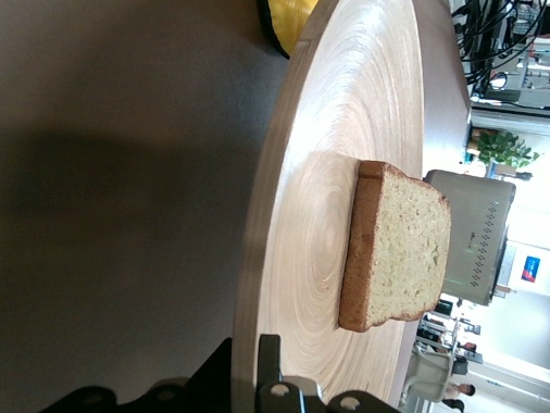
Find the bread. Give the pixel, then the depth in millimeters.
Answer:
(402, 245), 304 millimeters

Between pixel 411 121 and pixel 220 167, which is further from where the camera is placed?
pixel 411 121

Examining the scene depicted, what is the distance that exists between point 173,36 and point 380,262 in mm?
186

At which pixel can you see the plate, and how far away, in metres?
(325,185), 0.230 metres

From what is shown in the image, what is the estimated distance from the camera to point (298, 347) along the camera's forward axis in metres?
0.220

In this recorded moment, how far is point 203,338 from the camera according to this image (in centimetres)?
27.7

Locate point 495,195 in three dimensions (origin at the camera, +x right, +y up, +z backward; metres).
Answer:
(0.409, 0.021, -0.779)

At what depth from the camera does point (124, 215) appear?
194mm

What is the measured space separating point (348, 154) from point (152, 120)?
4.58 inches

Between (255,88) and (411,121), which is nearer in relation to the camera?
(255,88)

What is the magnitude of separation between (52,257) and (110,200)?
0.034m

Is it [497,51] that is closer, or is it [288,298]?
[288,298]

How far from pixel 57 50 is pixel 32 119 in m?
0.026

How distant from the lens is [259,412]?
11.0 centimetres

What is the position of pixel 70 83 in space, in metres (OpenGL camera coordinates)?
(-0.077, 0.046, -0.156)

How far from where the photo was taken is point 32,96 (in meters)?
0.145

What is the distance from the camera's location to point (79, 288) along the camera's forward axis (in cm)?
18.1

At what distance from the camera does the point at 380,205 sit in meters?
0.271

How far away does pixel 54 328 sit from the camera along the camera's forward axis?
0.174 metres
